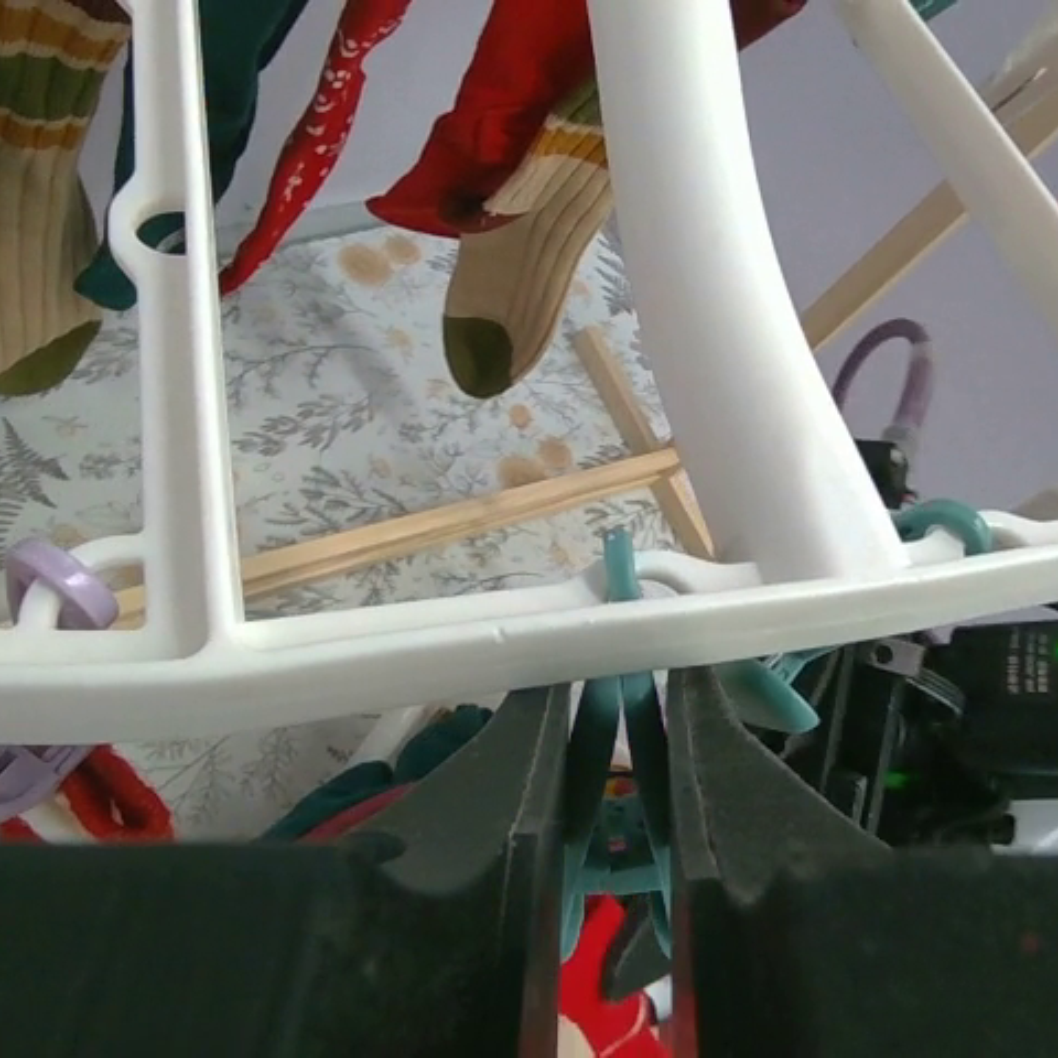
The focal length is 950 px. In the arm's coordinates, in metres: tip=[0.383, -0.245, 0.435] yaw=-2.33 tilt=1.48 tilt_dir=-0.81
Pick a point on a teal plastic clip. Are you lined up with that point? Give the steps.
Teal plastic clip: at (620, 847)
Going straight down, the gripper lands at: (623, 658)
Error right in the image ~ -0.007 m
Error up in the image ~ -0.033 m
Image right, in the arm's axes = (cos(yaw), sin(yaw)) = (cos(-2.33), sin(-2.33)) = (-0.688, -0.725)
Image up, in the arm's axes = (-sin(yaw), cos(yaw)) = (0.725, -0.688)
Move = error right * image right + error up * image up = -0.007 * (-0.688, -0.725) + (-0.033) * (0.725, -0.688) = (-0.019, 0.028) m
Target = tip + move = (0.383, -0.245) + (-0.019, 0.028) = (0.364, -0.217) m
Distance to move = sqrt((-0.019)**2 + 0.028**2) = 0.034 m
Lined up (within 0.02 m)? 0.034 >= 0.02, so no
